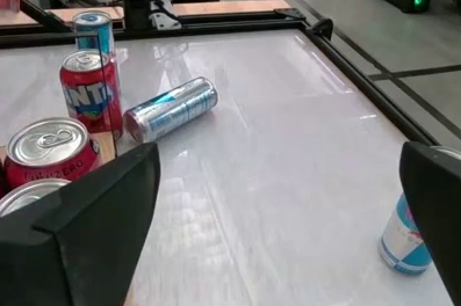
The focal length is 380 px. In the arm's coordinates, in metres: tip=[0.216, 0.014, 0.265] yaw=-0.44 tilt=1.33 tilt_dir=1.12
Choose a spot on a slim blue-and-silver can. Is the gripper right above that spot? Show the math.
Slim blue-and-silver can: pixel (403, 252)
Spot straight below the gripper: below the picture
Gap right in the picture ≈ 0.158 m
Gap up in the picture ≈ 0.144 m
Picture right, in the arm's axes = (cos(yaw), sin(yaw)) = (cos(-0.44), sin(-0.44)) = (0.905, -0.426)
Picture up, in the arm's axes = (-sin(yaw), cos(yaw)) = (0.426, 0.905)
Move = gap right × picture right + gap up × picture up = 0.158 × (0.905, -0.426) + 0.144 × (0.426, 0.905) = (0.204, 0.063) m
New position = tip + move = (0.216, 0.014) + (0.204, 0.063) = (0.420, 0.077) m
Length of the move = √(0.204² + 0.063²) = 0.214 m
Lined up (within 0.02 m)? 0.214 ≥ 0.02, so no
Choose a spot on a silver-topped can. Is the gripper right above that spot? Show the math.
Silver-topped can: pixel (52, 147)
Spot straight below the gripper: below the picture
Gap right in the picture ≈ -0.144 m
Gap up in the picture ≈ 0.123 m
Picture right, in the arm's axes = (cos(yaw), sin(yaw)) = (cos(-0.44), sin(-0.44)) = (0.905, -0.426)
Picture up, in the arm's axes = (-sin(yaw), cos(yaw)) = (0.426, 0.905)
Move = gap right × picture right + gap up × picture up = -0.144 × (0.905, -0.426) + 0.123 × (0.426, 0.905) = (-0.078, 0.173) m
New position = tip + move = (0.216, 0.014) + (-0.078, 0.173) = (0.138, 0.187) m
Length of the move = √((-0.078)² + 0.173²) = 0.190 m
Lined up (within 0.02 m)? 0.190 ≥ 0.02, so no
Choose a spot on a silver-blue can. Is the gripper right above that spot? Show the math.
Silver-blue can: pixel (175, 107)
Spot straight below the gripper: below the picture
Gap right in the picture ≈ -0.097 m
Gap up in the picture ≈ 0.344 m
Picture right, in the arm's axes = (cos(yaw), sin(yaw)) = (cos(-0.44), sin(-0.44)) = (0.905, -0.426)
Picture up, in the arm's axes = (-sin(yaw), cos(yaw)) = (0.426, 0.905)
Move = gap right × picture right + gap up × picture up = -0.097 × (0.905, -0.426) + 0.344 × (0.426, 0.905) = (0.059, 0.353) m
New position = tip + move = (0.216, 0.014) + (0.059, 0.353) = (0.275, 0.367) m
Length of the move = √(0.059² + 0.353²) = 0.358 m
Lined up (within 0.02 m)? 0.358 ≥ 0.02, so no
